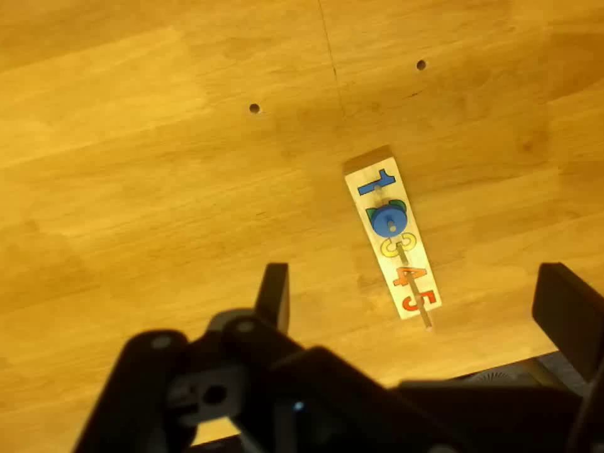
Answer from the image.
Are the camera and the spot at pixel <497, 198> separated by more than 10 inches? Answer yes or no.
Yes
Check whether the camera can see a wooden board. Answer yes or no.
Yes
